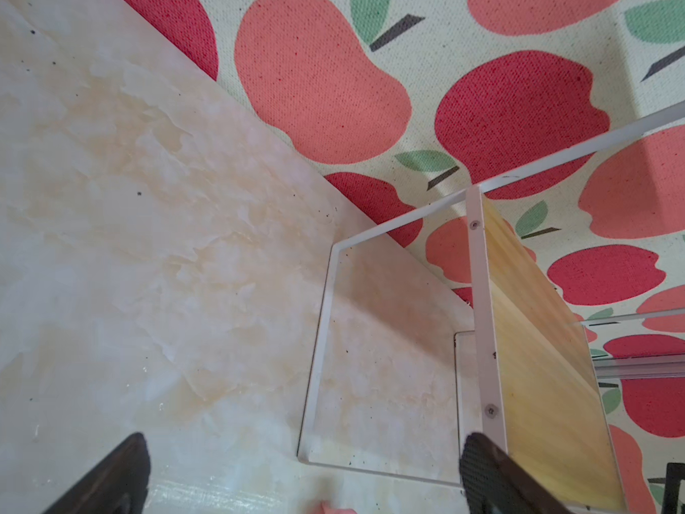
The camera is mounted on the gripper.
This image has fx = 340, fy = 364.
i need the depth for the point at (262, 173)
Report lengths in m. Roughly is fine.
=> Approximately 0.34 metres
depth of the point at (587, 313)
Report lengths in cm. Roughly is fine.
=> Approximately 67 centimetres
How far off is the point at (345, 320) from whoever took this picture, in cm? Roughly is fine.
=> Approximately 37 centimetres
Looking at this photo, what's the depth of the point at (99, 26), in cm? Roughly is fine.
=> Approximately 25 centimetres
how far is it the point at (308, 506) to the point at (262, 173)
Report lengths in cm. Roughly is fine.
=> Approximately 28 centimetres
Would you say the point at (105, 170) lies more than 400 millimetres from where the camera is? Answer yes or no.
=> No
